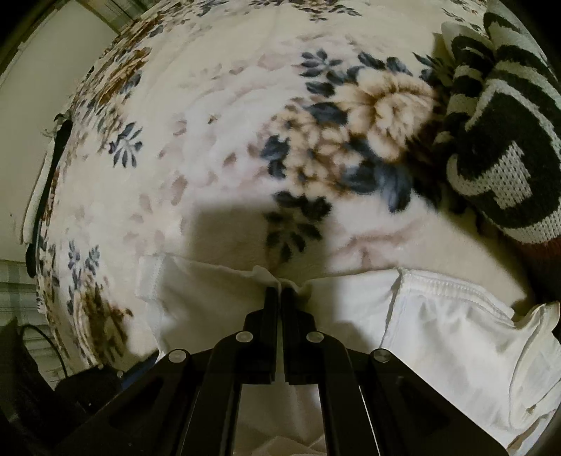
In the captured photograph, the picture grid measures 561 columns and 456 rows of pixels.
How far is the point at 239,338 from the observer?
6.9 centimetres

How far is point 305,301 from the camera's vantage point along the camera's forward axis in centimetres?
11.1

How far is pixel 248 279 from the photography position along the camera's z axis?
117 millimetres
